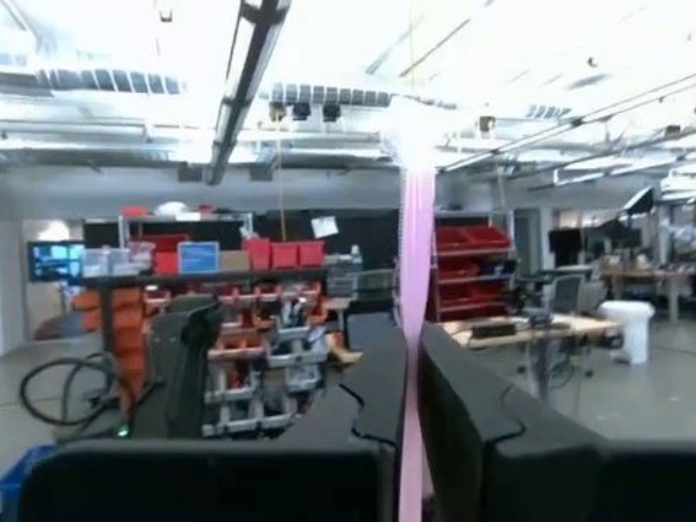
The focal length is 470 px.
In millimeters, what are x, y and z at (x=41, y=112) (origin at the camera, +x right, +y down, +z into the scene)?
(-2568, -1246, 3950)

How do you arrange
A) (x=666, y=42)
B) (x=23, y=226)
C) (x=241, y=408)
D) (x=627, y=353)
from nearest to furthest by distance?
(x=241, y=408), (x=666, y=42), (x=627, y=353), (x=23, y=226)

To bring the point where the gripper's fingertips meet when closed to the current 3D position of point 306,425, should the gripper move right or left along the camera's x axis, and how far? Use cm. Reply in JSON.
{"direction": "left", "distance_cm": 1.8}

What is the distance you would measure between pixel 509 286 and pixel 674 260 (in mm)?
2250

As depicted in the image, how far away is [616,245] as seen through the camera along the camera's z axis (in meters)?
5.003

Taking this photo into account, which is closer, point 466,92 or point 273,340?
point 273,340

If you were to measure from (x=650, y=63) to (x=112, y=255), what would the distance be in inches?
174.67

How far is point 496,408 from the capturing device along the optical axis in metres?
0.065

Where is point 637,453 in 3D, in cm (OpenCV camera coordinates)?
(2.1, 1.4, 3.4)

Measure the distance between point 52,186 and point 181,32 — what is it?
2543 mm

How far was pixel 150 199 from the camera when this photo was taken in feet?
16.070

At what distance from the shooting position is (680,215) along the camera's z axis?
5.062 metres

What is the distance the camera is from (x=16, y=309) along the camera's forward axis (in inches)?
185.43

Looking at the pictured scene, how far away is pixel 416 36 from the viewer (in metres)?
3.448

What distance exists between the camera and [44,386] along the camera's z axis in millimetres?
3635

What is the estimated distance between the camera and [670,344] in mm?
4810

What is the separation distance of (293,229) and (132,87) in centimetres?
192.8

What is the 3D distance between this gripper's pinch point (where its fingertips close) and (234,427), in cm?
226.2

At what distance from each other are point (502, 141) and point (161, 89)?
3304mm

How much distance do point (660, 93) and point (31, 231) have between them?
603.7 cm

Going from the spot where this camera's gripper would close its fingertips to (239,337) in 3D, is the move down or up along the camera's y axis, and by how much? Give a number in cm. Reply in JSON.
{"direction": "down", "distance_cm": 34.4}

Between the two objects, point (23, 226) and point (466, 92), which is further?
point (23, 226)

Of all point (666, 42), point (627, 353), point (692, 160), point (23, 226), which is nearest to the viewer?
point (666, 42)

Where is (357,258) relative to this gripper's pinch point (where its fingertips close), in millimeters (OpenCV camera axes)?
(87, -41, 4677)

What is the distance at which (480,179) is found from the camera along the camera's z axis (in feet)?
16.638

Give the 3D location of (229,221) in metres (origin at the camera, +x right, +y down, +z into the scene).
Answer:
(-1.033, -0.350, 4.130)

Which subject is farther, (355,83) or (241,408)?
(355,83)
